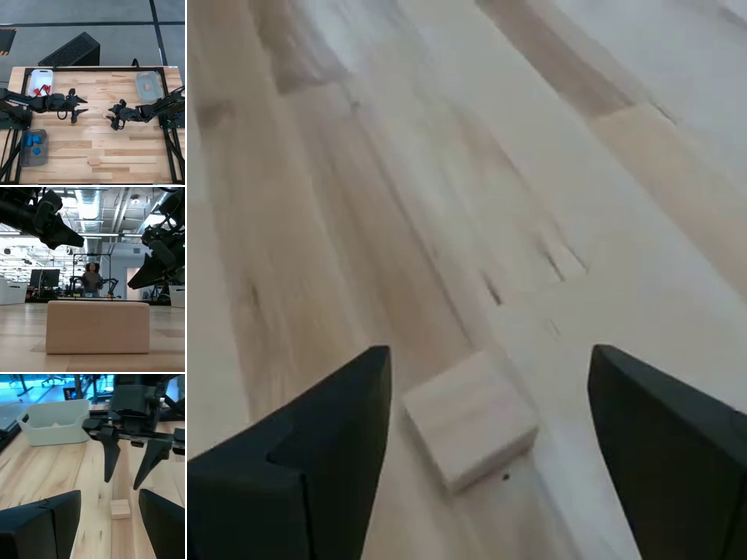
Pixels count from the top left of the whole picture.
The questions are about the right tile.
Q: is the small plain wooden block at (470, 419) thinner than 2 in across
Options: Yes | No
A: Yes
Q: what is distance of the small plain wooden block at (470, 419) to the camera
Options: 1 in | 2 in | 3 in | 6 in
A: 6 in
